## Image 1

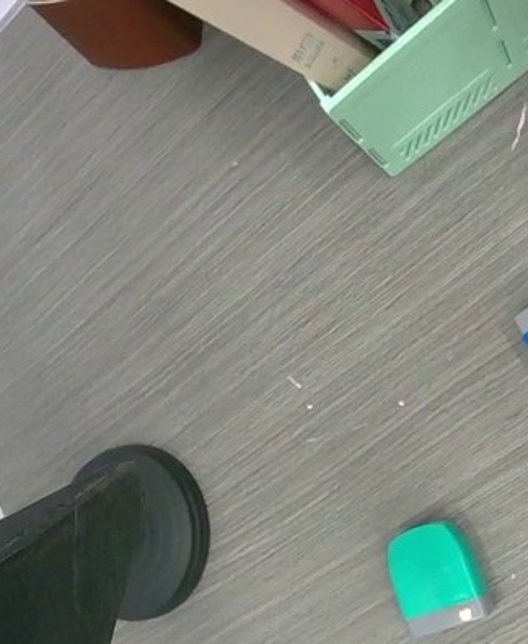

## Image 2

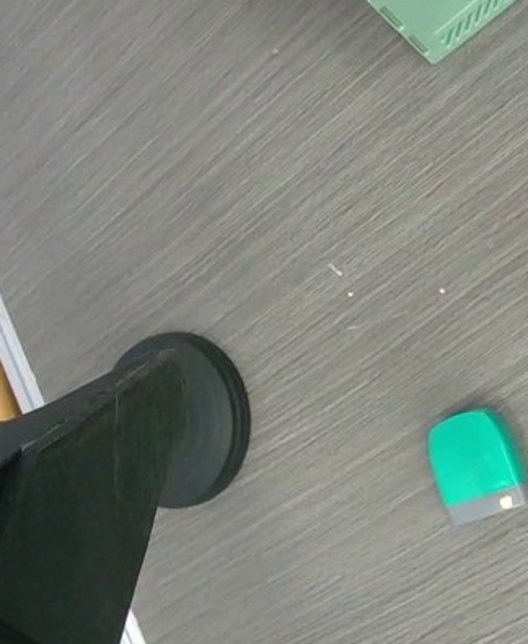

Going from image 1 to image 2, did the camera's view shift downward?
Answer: Yes
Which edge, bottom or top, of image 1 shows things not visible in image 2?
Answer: Top
